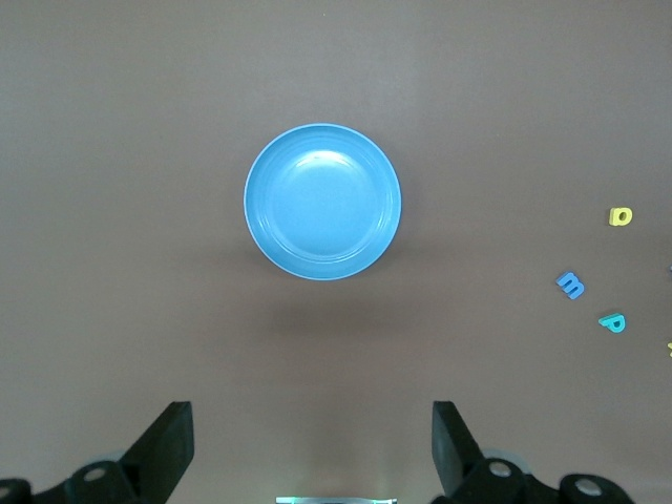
The blue plate at pixel (321, 202) — how wide is it in reality? [m] 0.198 m
please estimate depth for the blue plate at pixel (321, 202)
[m] 0.531 m
